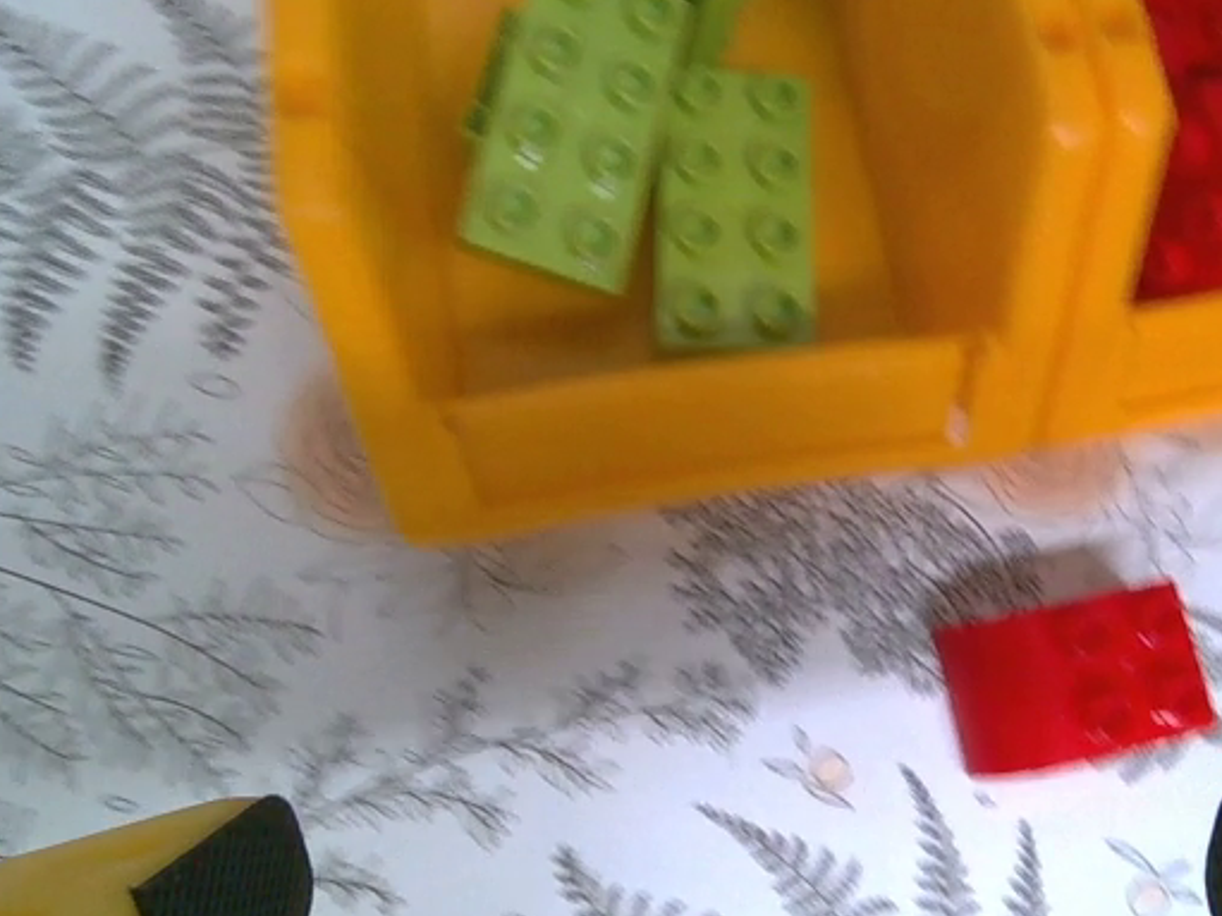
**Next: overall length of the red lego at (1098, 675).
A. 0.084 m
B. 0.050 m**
B

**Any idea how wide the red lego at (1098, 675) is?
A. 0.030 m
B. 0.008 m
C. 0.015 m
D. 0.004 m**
A

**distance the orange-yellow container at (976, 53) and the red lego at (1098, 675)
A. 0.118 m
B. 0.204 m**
A

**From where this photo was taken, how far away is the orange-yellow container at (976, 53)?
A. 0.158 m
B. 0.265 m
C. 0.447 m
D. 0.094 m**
A

